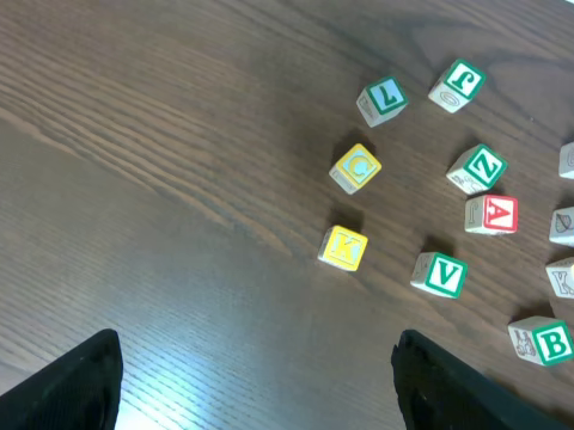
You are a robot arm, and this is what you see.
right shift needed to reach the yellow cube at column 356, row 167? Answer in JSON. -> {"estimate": true}
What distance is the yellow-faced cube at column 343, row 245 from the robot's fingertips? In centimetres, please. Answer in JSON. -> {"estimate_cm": 24}
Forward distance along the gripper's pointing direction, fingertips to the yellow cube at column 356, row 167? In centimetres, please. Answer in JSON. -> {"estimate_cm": 25}
